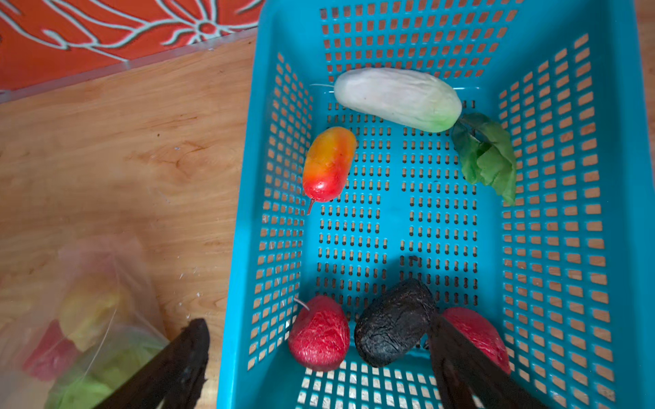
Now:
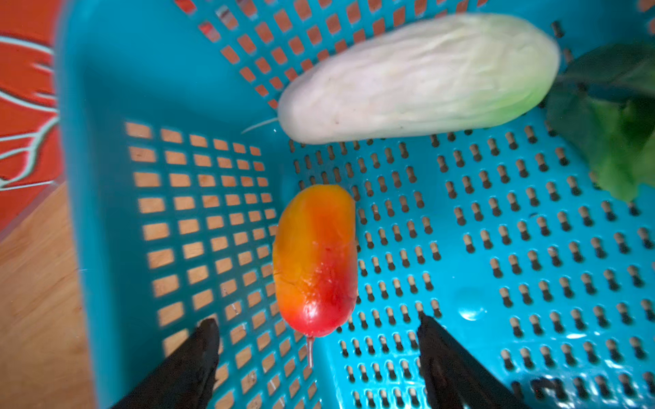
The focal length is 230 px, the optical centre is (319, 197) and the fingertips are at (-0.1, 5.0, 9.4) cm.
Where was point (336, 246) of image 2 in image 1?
[344, 155]
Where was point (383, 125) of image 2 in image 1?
[385, 108]
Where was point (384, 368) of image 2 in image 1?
[341, 238]
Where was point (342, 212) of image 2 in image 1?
[352, 143]
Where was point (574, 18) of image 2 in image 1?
[480, 103]
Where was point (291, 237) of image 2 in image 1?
[324, 142]
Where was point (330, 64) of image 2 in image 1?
[372, 70]
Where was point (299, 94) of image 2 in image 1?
[352, 77]
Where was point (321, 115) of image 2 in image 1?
[358, 92]
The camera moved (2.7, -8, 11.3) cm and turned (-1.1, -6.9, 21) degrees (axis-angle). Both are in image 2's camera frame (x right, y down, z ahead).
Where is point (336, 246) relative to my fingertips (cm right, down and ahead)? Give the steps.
Same point in image 1: (344, 155)
Lens distortion: small, but non-square pixels can throw off triangulation
Depth ~ 11.9 cm
Right of the camera = (x - centre x) * depth / focal length = (336 - 319) * 11.9 / 230 = 0.9 cm
Down from the camera = (y - centre y) * depth / focal length = (246 - 197) * 11.9 / 230 = 2.5 cm
From the fingertips = (right, down, depth) - fingertips = (0.9, 2.5, 11.9) - (-0.1, 5.0, 9.4) = (1.0, -2.5, 2.5) cm
Would closing now pinch that exact spot? no
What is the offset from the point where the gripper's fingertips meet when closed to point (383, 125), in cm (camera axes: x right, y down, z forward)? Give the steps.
Same point in image 1: (385, 108)
Lens distortion: small, but non-square pixels can throw off triangulation
Depth ~ 11.4 cm
Right of the camera ~ 3.2 cm
Down from the camera ~ -3.3 cm
From the fingertips = (right, down, depth) - fingertips = (3.2, -3.3, 11.4) - (-0.1, 5.0, 9.4) = (3.3, -8.3, 2.0) cm
Would closing now pinch that exact spot? no
